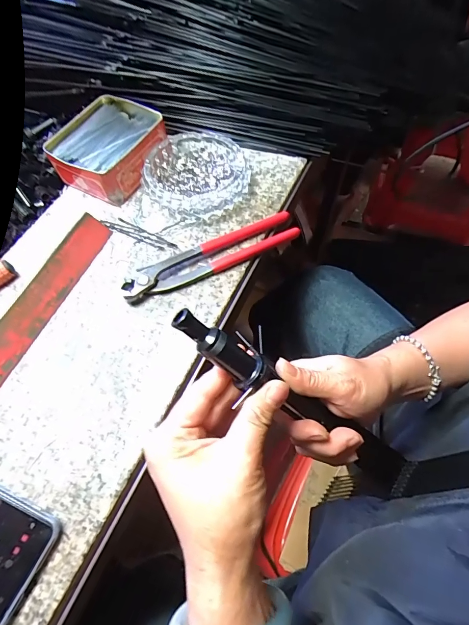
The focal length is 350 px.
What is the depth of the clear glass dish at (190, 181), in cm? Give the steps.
Opposite edges: (142, 176), (250, 176)
Physical size parallel to the image plane ~ 13.0 cm
Apparent size = 250 - 142 = 108 px
Distance = focal length * physical size / apparent size = 350 * 13.0 / 108 = 42.1 cm
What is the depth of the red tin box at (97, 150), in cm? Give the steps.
Opposite edges: (127, 99), (78, 190)
Physical size parallel to the image plane ~ 12.8 cm
Apparent size = sqrt((127 - 78)**2 + (190 - 99)**2) = 103 px
Distance = focal length * physical size / apparent size = 350 * 12.8 / 103 = 43.5 cm
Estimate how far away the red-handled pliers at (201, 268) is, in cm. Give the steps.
Opposite edges: (125, 298), (297, 227)
Physical size parallel to the image plane ~ 20.0 cm
Apparent size = sqrt((297 - 125)**2 + (298 - 227)**2) = 186 px
Distance = focal length * physical size / apparent size = 350 * 20.0 / 186 = 37.6 cm
